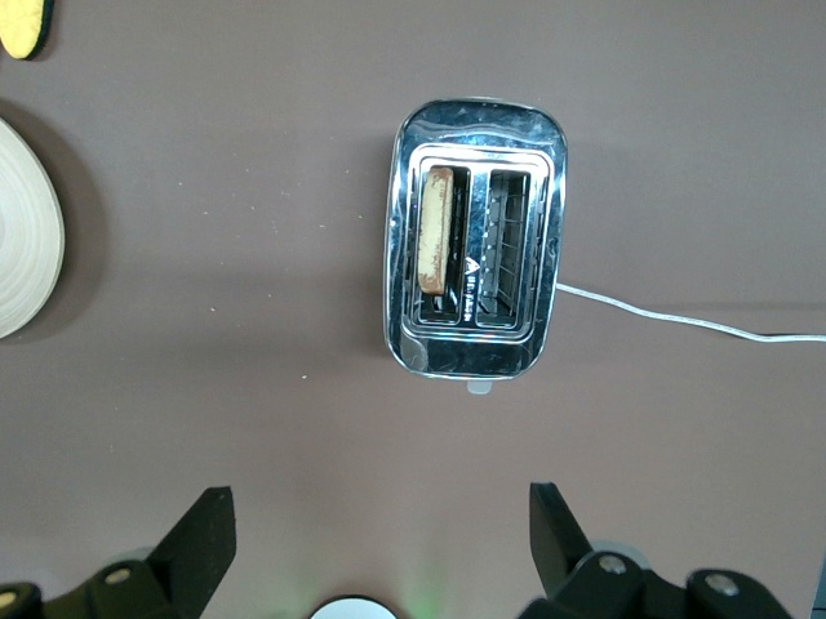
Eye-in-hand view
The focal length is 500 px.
Counting only the direction the gripper points, the toaster at (478, 174) is ahead of the jaw tips by 0.270 m.
I need to move sideways to line up with the toaster at (478, 174), and the move is 0.065 m to the right.
